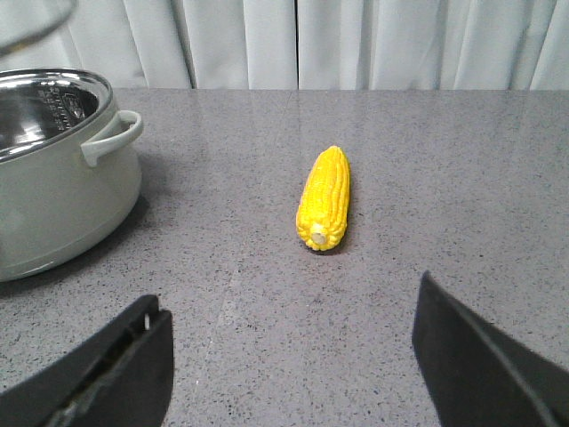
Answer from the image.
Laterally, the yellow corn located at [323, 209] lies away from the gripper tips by 3.5 centimetres right.
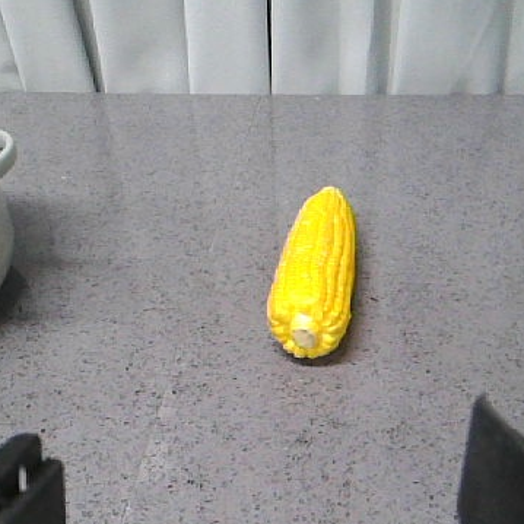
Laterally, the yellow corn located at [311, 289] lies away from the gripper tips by 3.5 centimetres right.
